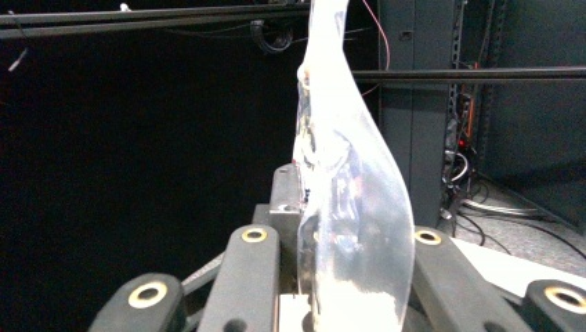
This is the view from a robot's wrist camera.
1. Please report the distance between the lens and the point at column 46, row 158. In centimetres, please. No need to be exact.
63
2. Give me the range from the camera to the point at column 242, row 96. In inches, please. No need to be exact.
40
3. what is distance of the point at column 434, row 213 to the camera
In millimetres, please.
1235
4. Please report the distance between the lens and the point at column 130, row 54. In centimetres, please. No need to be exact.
72
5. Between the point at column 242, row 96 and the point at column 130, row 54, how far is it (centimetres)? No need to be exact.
37
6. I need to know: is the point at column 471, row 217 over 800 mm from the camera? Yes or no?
Yes
